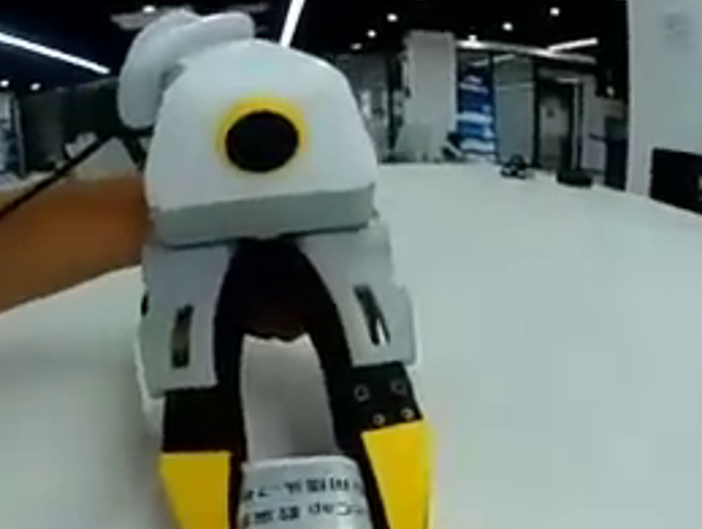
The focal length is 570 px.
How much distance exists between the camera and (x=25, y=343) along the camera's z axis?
0.35m

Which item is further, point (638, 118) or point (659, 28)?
point (638, 118)

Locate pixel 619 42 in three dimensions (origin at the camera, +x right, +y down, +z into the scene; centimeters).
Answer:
(156.6, -143.6, 301.6)

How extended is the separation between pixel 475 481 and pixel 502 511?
0.02 metres

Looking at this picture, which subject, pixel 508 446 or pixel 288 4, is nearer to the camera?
pixel 508 446

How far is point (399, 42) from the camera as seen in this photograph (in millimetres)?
6212

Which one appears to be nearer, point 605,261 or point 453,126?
point 605,261

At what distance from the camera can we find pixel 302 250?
0.19 metres

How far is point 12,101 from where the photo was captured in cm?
613.9

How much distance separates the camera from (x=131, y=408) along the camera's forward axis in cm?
25.6

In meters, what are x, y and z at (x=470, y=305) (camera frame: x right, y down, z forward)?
(0.083, 0.027, 0.396)

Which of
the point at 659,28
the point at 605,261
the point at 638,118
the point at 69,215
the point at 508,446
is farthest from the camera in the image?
the point at 638,118

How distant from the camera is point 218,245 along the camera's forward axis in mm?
182

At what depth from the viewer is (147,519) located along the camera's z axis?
175mm

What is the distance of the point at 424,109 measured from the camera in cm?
629.5

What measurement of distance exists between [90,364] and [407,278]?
0.835 ft

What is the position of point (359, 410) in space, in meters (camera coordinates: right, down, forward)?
(0.002, 0.043, 0.164)

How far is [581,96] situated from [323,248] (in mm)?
6328

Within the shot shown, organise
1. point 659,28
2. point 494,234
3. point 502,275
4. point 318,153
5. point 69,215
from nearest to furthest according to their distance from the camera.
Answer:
point 318,153
point 69,215
point 502,275
point 494,234
point 659,28

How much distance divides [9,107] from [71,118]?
0.99 metres

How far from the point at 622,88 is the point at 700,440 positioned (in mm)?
3449

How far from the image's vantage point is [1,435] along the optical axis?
0.23 m

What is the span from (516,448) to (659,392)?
0.11 m
